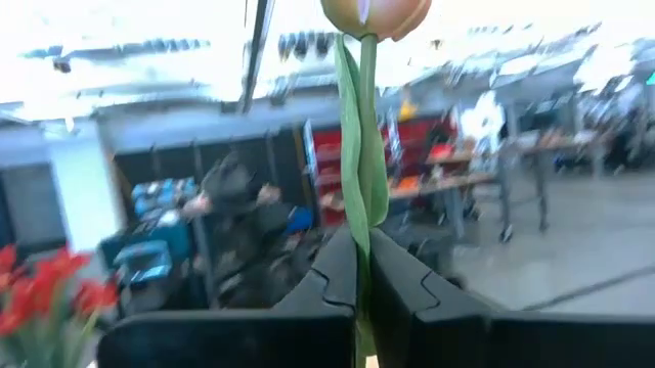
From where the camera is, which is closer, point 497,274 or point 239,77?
point 497,274

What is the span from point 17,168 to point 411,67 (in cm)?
461.1

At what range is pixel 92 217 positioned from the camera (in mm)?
3682

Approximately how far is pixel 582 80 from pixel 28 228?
6.709m

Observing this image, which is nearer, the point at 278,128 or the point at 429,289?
the point at 429,289

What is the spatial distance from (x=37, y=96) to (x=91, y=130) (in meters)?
0.568

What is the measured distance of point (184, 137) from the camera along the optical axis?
13.013 ft

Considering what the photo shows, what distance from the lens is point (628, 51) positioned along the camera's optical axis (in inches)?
158.01

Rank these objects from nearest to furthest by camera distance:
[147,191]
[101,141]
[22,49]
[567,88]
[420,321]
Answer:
[420,321] < [147,191] < [22,49] < [101,141] < [567,88]

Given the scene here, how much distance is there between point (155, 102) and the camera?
12.738 ft

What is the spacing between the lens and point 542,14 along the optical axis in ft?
12.565

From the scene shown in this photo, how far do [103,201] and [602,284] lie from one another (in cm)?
470.4

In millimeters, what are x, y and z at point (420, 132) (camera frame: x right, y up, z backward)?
(1110, 645, -4024)

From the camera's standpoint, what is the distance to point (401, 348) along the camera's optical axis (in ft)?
0.212

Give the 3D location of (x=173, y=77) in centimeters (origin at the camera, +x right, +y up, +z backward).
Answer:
(-172.0, 119.5, -362.6)

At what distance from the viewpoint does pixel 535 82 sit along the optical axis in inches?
163.92

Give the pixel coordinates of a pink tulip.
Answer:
(375, 12)

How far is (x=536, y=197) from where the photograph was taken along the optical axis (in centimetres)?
369.2
